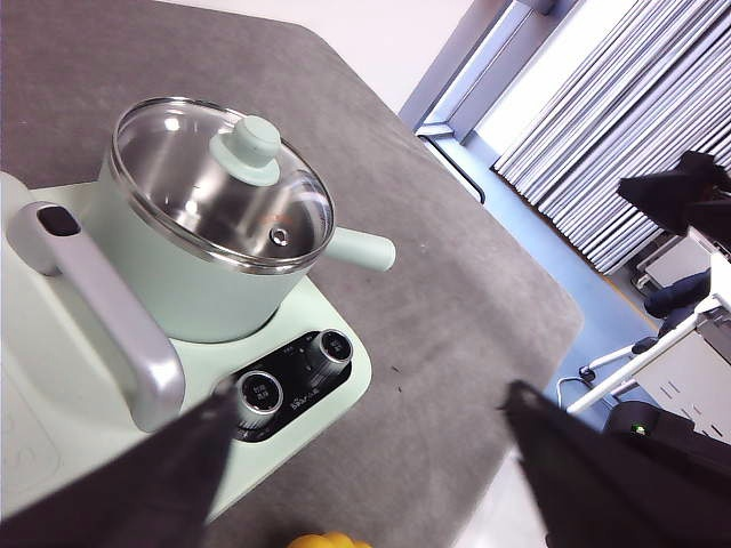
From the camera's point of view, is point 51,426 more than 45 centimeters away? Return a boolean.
false
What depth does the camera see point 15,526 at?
7.0 centimeters
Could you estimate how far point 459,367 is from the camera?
61.4 centimeters
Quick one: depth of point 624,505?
7.3 centimeters
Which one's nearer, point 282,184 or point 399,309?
point 282,184
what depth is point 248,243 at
33.5 centimeters
